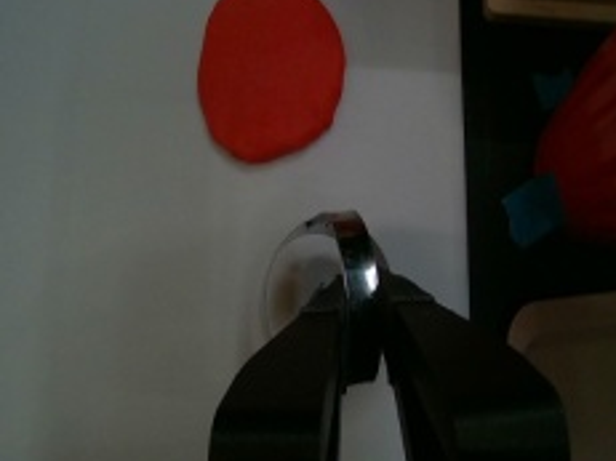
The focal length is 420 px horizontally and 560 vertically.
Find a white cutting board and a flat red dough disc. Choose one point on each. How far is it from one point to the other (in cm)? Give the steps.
White cutting board: pixel (108, 305), depth ≈ 21.9 cm
Flat red dough disc: pixel (270, 67), depth ≈ 22.6 cm
Offset in the image plane ≈ 12.8 cm
Depth offset = 22.6 - 21.9 = 0.7 cm
Total distance = √(offset in the image plane² + depth offset²) = √(12.8² + 0.7²) = 12.8 cm
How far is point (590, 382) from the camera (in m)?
0.23
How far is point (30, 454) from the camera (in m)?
0.21
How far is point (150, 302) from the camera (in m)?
0.22
